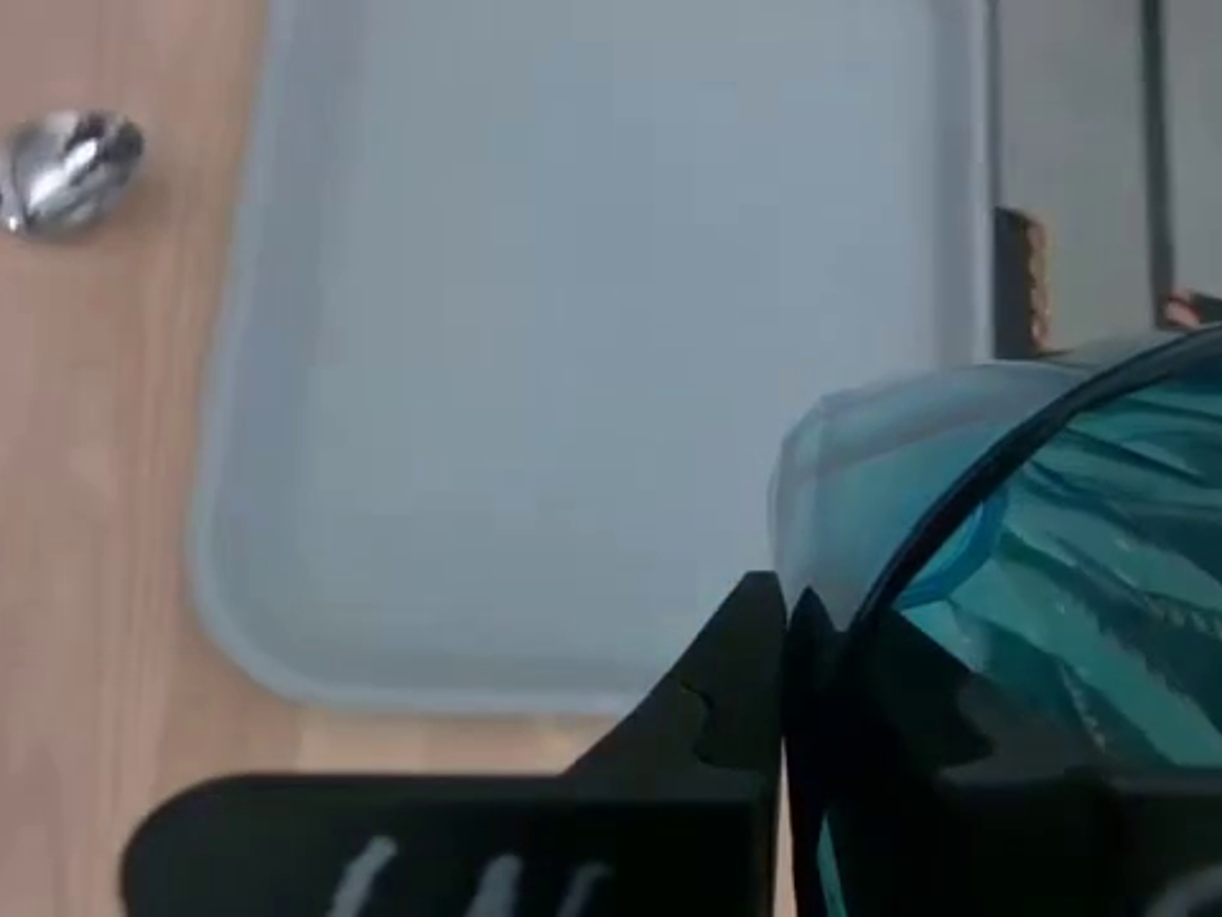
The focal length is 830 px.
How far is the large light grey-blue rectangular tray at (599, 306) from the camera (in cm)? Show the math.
Actual size ≈ 34.1 cm
Edge pixels: (212, 357), (983, 357)
Size in the image = 983 - 212 = 771 px
Distance from the camera = focal length × actual size / size in the image = 830 × 34.1 / 771 = 36.7 cm
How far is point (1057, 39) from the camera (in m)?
1.650
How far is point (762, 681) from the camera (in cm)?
7.4
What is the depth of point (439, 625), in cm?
33.2
